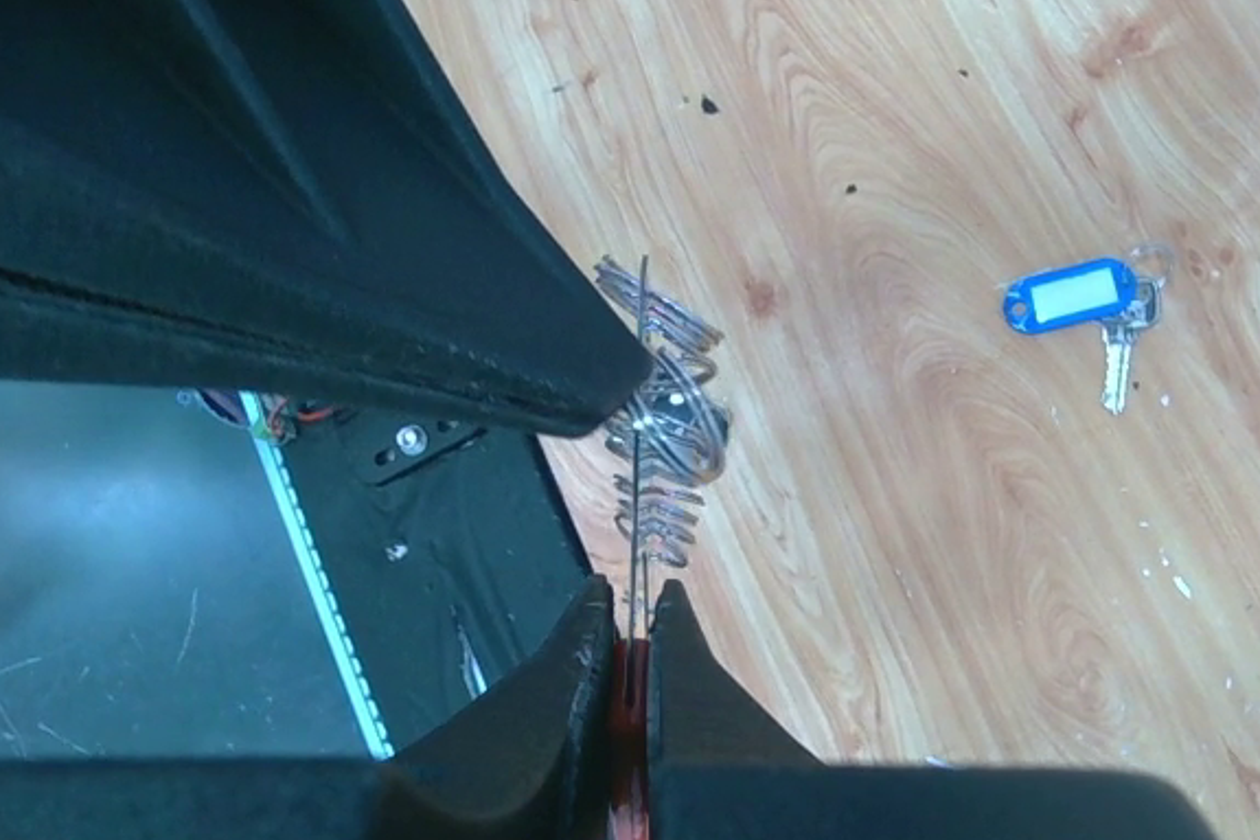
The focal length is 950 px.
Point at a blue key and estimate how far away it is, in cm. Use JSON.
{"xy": [1081, 294], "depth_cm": 36.1}
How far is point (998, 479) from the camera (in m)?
0.37
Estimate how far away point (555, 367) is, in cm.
10.2
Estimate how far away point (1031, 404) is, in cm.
36.8
